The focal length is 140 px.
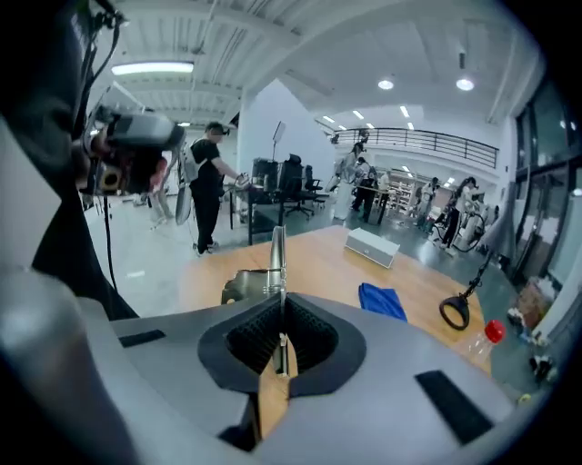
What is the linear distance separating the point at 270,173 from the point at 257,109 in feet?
4.394

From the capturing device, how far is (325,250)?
0.639 meters

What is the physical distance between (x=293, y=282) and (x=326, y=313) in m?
0.376

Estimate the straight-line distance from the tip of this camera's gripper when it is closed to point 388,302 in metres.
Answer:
0.422

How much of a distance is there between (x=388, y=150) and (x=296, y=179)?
4.336 meters

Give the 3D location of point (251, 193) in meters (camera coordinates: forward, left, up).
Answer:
(1.424, 0.424, 0.389)

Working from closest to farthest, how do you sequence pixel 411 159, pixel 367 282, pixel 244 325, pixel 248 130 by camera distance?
pixel 244 325
pixel 367 282
pixel 248 130
pixel 411 159

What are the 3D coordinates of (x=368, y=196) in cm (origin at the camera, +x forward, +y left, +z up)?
(267.6, -167.3, 71.6)

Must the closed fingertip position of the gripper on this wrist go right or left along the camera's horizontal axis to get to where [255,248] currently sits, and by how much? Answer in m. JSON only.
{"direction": "left", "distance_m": 0.145}

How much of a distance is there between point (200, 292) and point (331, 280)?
1.374 ft

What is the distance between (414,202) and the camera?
3723 mm

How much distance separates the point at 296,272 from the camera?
1.559 ft

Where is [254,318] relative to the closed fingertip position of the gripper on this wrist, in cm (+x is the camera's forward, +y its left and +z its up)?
(-3.7, 1.4, 0.2)

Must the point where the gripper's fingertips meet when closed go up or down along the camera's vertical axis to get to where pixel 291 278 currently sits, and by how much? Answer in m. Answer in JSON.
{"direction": "down", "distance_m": 0.111}

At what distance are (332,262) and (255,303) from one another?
1.689ft

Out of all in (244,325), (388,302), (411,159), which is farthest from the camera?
(411,159)

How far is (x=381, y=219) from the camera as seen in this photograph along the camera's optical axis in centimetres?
261.7

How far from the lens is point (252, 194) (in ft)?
4.702

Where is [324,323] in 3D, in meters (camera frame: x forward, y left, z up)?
(0.066, -0.019, -0.052)

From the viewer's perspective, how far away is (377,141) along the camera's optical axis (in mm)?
4020

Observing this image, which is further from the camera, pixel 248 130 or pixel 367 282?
pixel 248 130

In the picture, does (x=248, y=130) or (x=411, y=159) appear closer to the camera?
(x=248, y=130)

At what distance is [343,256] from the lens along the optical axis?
602 mm

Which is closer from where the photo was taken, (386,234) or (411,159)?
(386,234)

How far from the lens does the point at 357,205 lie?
3.250m

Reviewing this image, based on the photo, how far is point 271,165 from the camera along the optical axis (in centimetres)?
252.2

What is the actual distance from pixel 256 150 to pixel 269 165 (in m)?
0.437
